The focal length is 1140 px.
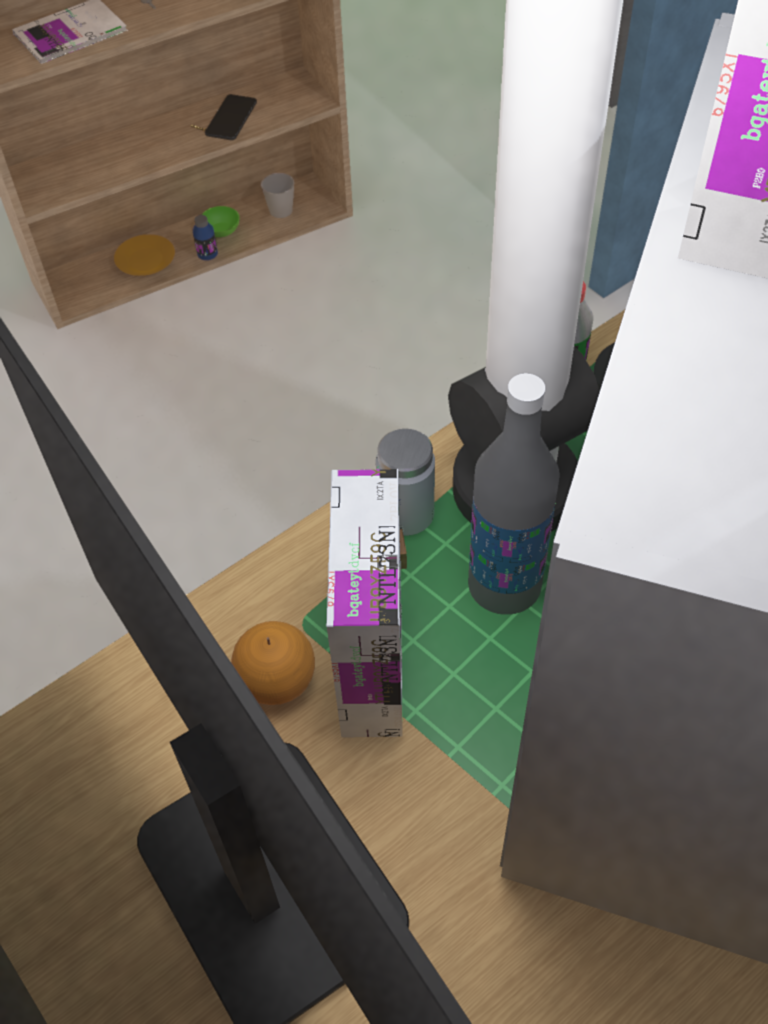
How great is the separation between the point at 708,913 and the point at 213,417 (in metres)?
1.74

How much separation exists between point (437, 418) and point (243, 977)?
1.61 meters

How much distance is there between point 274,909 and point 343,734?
0.570 ft

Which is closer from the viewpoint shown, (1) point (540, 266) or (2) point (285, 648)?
(1) point (540, 266)

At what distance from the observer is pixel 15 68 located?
2164 millimetres

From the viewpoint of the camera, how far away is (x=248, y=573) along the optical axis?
1.20m

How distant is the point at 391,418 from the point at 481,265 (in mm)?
515

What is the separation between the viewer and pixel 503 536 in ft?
3.45

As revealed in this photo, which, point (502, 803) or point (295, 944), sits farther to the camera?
point (502, 803)

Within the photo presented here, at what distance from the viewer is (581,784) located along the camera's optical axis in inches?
31.54

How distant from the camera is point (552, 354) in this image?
3.377ft

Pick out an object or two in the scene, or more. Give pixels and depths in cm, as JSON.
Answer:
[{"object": "jar", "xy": [412, 476], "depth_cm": 113.7}, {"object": "box", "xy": [365, 602], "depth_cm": 92.8}]

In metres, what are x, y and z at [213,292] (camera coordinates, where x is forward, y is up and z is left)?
(2.675, 0.513, 0.398)

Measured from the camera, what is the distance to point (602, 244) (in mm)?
2524

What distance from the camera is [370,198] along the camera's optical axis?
285.8 cm

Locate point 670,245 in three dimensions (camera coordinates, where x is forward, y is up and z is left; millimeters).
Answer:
(729, 170, -183)

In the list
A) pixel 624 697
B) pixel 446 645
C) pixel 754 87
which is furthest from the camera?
pixel 446 645

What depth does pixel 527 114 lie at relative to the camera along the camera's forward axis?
32.89 inches
